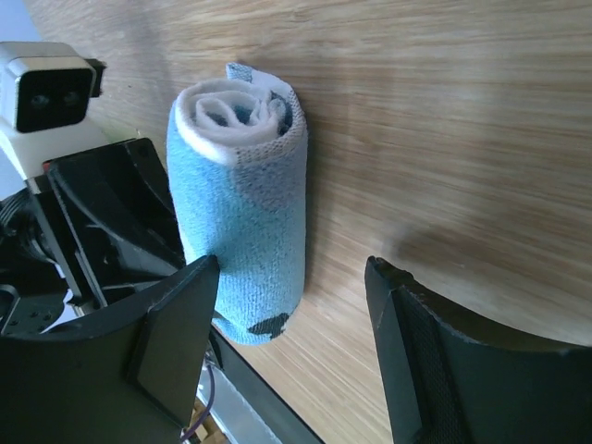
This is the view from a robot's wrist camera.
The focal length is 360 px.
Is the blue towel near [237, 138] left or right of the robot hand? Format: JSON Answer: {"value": "left"}
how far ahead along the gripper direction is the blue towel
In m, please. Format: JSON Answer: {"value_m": 0.022}
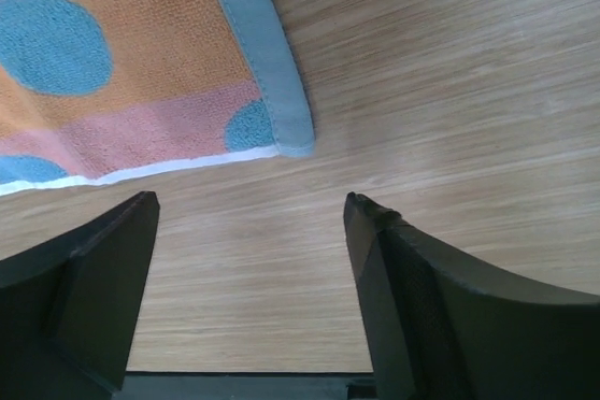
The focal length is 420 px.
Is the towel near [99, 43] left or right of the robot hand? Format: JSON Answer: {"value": "left"}
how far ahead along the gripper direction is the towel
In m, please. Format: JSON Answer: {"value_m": 0.044}
